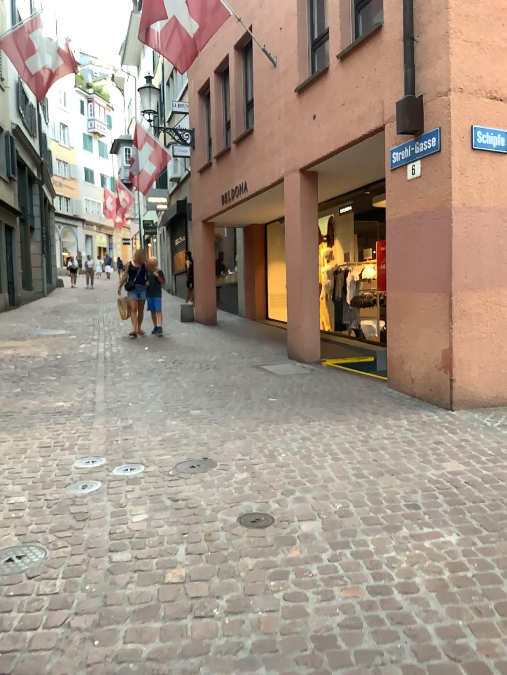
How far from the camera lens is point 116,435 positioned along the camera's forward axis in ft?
14.5

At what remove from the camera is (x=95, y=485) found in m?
3.44

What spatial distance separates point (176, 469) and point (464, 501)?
1762 mm

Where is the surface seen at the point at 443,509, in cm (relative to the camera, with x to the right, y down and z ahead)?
(101, 94, 299)

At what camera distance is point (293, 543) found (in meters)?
2.67

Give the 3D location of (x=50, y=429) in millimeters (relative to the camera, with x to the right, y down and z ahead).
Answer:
(-1609, 794, 4516)

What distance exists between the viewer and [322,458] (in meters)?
3.85

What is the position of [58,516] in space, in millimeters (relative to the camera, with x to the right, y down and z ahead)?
(-1029, 990, 3006)

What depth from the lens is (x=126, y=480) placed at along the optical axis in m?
3.53

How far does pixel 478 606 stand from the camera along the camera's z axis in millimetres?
2125

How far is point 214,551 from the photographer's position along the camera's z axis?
2621 millimetres

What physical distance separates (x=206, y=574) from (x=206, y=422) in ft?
7.98

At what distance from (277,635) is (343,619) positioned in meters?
0.25

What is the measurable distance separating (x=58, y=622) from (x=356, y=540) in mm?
1341

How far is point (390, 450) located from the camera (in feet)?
13.0

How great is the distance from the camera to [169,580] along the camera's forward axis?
93.8 inches
